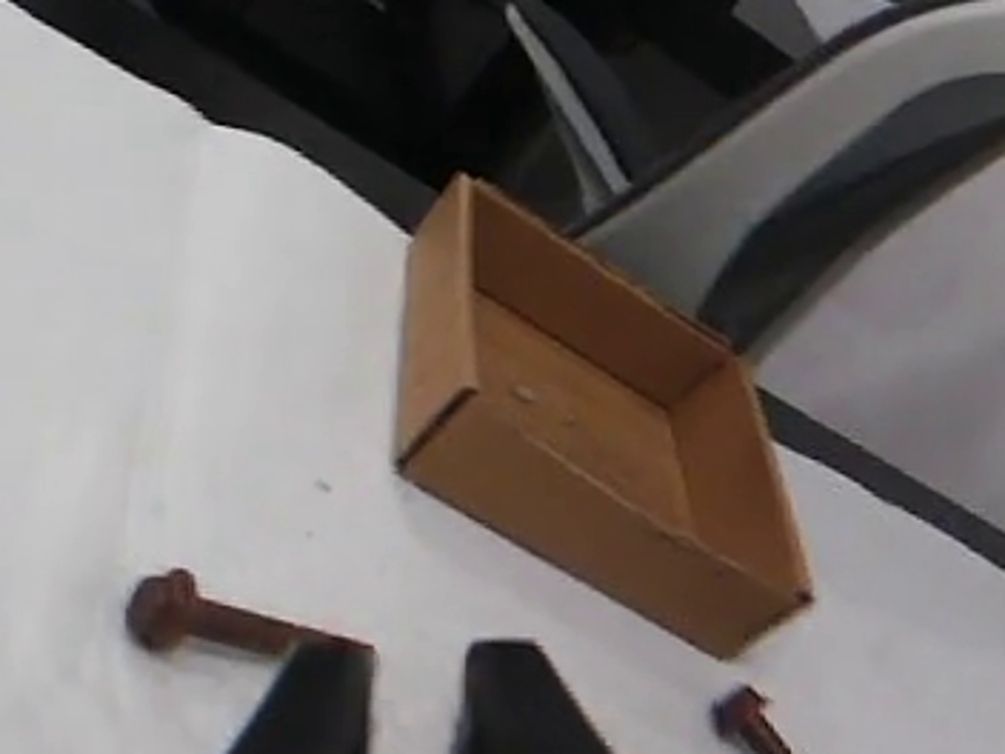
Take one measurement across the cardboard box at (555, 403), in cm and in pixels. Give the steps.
Real size ≈ 17.1 cm
Edges: (406, 304), (806, 569)
Size in pixels = sqrt((806 - 406)^2 + (569 - 304)^2) = 480 px
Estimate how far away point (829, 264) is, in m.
0.93
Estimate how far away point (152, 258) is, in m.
0.46
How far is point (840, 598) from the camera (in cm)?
60.6
